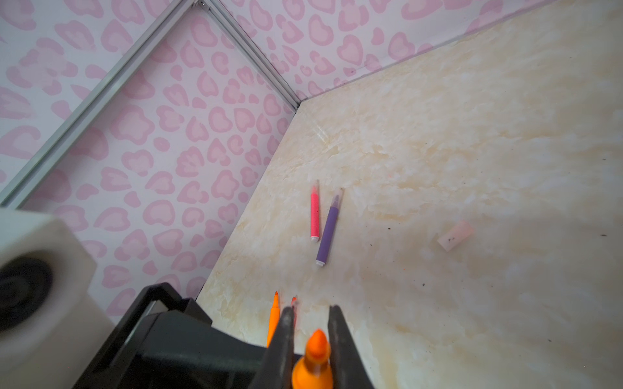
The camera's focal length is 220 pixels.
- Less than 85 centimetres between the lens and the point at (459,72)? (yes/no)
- yes
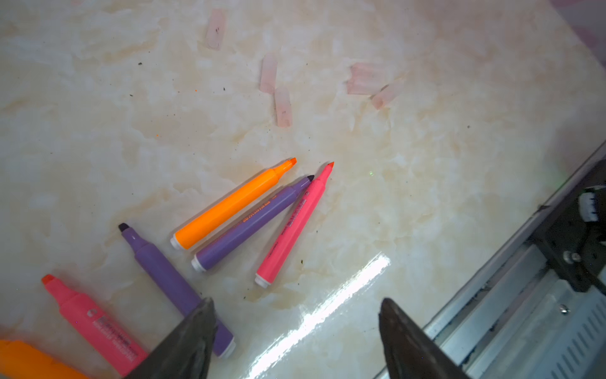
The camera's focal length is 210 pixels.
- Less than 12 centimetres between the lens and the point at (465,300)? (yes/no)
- no
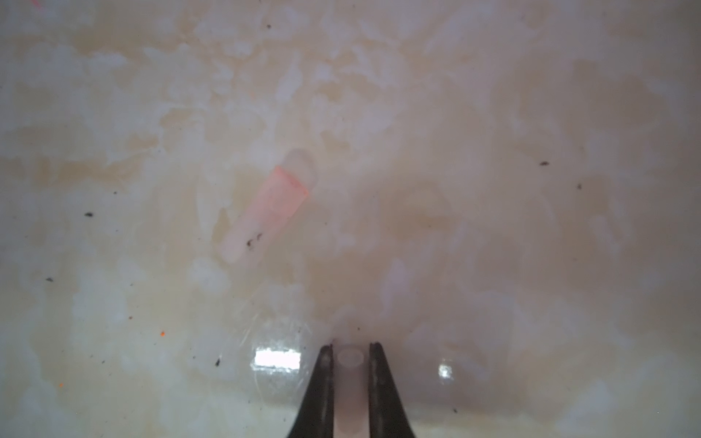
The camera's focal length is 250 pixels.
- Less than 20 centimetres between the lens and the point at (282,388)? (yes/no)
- yes
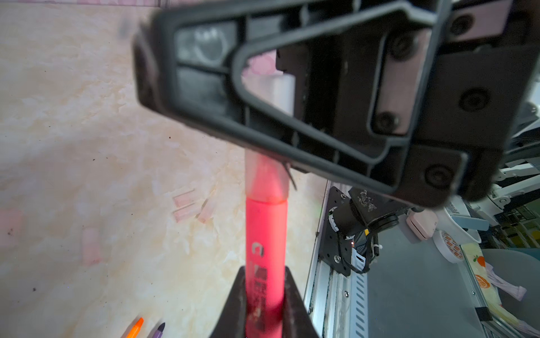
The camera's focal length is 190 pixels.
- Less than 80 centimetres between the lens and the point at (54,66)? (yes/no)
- yes
